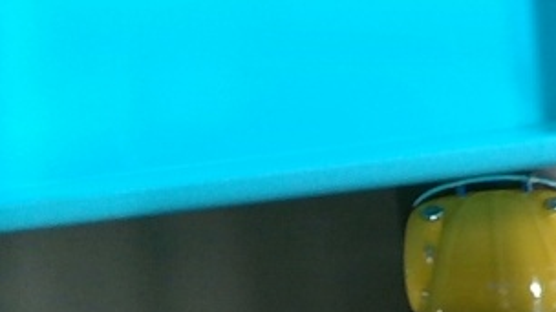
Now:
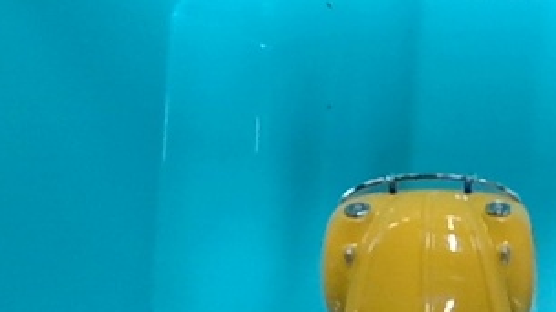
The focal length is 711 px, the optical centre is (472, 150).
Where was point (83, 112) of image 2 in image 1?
out of view
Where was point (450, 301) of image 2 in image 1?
moved
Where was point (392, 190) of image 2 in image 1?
moved
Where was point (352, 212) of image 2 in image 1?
moved
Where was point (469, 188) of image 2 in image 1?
moved
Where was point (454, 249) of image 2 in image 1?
moved
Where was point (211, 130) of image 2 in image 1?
out of view
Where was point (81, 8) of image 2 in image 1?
out of view
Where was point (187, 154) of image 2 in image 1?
out of view
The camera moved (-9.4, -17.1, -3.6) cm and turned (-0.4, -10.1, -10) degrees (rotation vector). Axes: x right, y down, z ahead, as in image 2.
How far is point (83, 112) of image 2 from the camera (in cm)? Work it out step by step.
In image 1: out of view, so can't triangulate
Depth ~ 24.9 cm
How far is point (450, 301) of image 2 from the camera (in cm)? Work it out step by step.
In image 1: it moved, so can't triangulate
Depth ~ 14.6 cm
